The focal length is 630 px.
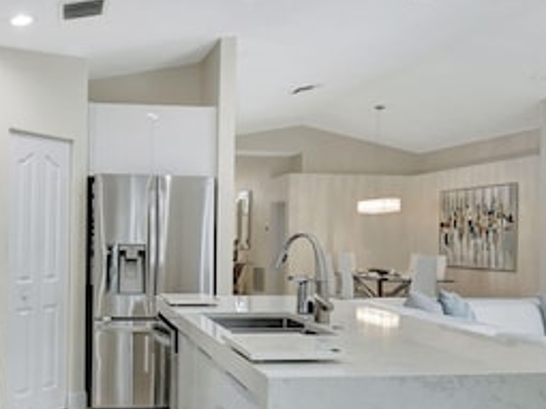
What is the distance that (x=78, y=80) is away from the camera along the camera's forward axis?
4467mm

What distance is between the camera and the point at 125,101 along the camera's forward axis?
5.57 m

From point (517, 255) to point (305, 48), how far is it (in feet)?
14.9

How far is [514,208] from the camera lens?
28.4 ft

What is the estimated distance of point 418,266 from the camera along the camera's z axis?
8.39m

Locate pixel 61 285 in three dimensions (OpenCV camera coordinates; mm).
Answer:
(-1533, 586, 4350)

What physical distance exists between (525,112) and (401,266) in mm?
3023

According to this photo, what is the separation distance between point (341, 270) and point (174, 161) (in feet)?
14.1

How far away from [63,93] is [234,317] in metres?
2.43

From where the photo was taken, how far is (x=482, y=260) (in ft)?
30.0

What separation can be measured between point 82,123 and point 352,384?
3.40 metres

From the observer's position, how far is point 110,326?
440 centimetres

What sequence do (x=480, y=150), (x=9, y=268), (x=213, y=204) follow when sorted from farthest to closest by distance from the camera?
(x=480, y=150), (x=213, y=204), (x=9, y=268)

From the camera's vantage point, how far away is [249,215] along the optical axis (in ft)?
35.7

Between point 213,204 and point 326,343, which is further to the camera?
point 213,204

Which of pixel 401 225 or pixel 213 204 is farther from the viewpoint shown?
pixel 401 225

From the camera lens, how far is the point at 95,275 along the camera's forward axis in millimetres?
4397

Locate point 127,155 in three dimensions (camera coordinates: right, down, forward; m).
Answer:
(-1.11, -0.37, 4.71)

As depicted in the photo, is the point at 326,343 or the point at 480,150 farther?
the point at 480,150

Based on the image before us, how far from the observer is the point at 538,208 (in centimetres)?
819

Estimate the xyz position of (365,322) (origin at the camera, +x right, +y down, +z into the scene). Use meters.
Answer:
(0.36, 0.50, 2.72)

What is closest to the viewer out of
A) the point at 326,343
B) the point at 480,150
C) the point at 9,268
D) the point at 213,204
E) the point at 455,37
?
the point at 326,343

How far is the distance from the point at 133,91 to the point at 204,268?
1895 mm
